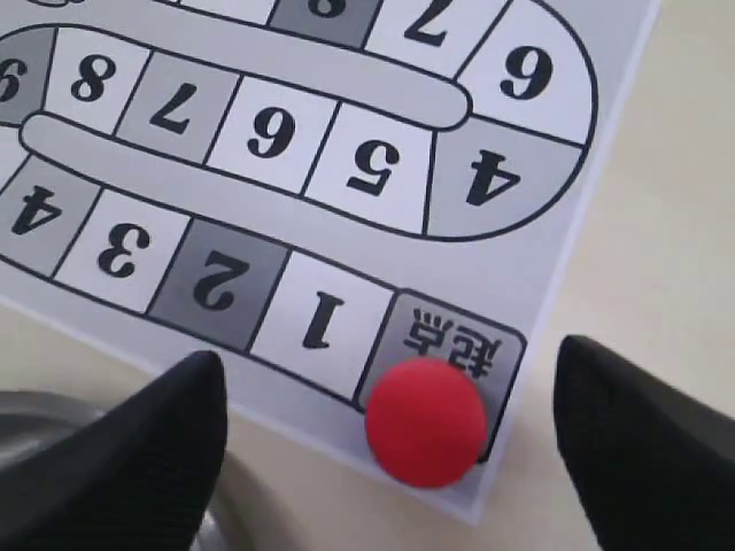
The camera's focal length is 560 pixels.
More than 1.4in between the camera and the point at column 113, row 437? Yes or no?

Yes.

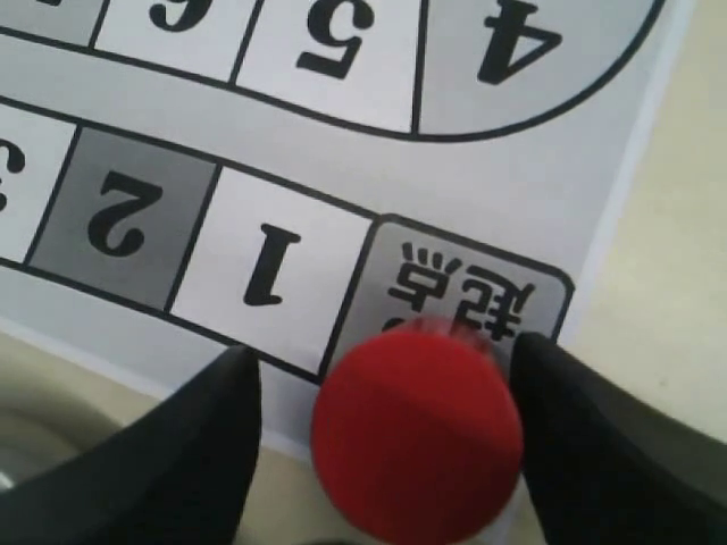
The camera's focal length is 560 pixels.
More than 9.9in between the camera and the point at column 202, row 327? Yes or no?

No.

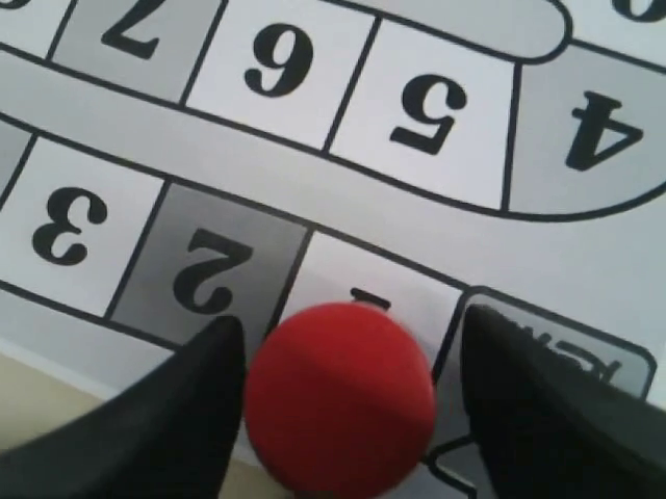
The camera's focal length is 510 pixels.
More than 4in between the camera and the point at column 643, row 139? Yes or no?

Yes.

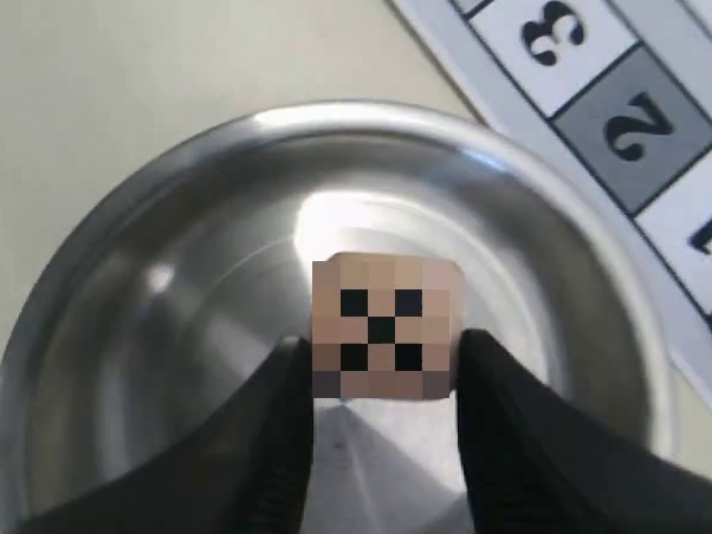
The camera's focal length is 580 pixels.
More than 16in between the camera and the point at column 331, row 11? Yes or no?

No.

